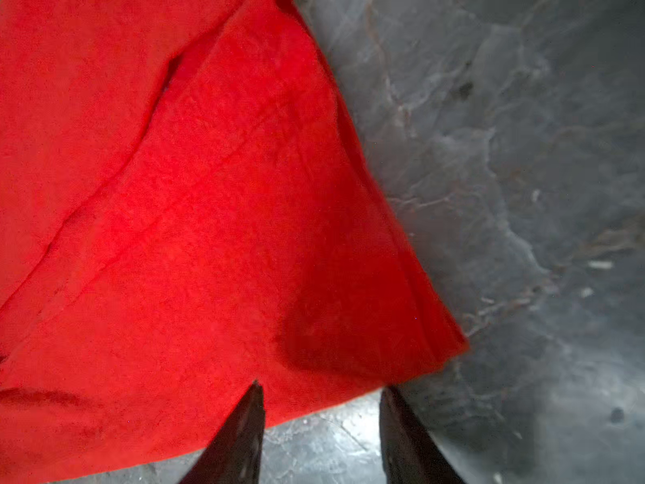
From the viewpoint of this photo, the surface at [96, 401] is 18.0 centimetres away.
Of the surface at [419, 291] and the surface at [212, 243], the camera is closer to the surface at [419, 291].
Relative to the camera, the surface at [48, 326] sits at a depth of 19.2 centimetres.
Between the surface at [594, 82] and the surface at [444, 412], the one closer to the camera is the surface at [594, 82].
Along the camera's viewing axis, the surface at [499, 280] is 7.8 centimetres out.
